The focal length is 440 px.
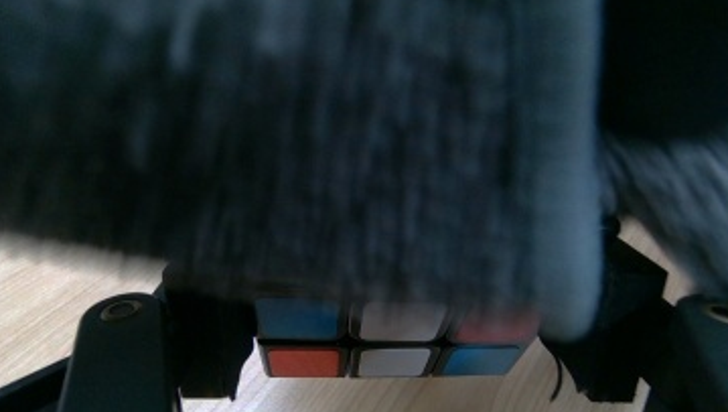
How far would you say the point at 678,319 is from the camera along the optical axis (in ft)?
0.219

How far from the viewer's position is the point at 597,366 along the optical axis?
0.275ft

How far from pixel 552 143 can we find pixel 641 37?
16mm

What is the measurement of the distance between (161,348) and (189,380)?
0.025 m

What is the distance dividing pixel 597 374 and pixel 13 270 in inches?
9.27

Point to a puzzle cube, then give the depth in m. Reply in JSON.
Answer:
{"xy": [392, 344], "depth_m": 0.096}

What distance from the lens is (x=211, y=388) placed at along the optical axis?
0.083 meters

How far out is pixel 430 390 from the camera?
151mm

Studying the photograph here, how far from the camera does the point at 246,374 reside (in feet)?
0.518

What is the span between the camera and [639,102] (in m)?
0.054

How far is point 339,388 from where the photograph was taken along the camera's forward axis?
15.3 cm

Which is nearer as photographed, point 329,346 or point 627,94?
point 627,94

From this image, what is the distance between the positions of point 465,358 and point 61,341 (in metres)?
0.162

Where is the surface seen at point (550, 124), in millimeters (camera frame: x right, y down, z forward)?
(24, -10, 57)

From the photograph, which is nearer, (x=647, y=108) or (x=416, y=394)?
(x=647, y=108)

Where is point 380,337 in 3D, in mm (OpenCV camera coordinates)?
(3, 28, 94)

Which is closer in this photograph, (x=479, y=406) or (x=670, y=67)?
(x=670, y=67)

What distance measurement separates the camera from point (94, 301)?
0.597ft
